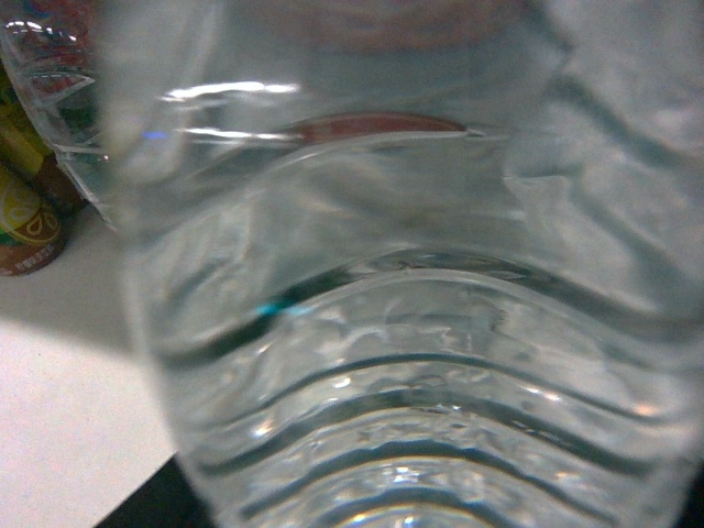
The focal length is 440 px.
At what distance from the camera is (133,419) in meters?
0.23

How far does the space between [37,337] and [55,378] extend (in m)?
0.04

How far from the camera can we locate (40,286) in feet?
1.04

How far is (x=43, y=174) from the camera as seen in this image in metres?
0.34

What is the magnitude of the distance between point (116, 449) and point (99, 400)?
0.115ft

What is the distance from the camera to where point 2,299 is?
1.024 ft

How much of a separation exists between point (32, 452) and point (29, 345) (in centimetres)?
8.2

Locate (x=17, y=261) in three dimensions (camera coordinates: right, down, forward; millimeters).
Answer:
(-253, -9, 321)

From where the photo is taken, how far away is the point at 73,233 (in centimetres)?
35.1

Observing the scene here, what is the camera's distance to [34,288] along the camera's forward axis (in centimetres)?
31.5

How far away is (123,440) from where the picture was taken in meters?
0.22

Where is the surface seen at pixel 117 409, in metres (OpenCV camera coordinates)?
(-0.132, 0.074, 0.237)

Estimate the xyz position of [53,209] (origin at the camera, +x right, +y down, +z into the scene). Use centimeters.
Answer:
(-24.1, -5.0, 34.2)

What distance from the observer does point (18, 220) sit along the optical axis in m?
0.31

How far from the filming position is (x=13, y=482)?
21.8cm

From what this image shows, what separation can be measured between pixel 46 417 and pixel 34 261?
0.14 metres
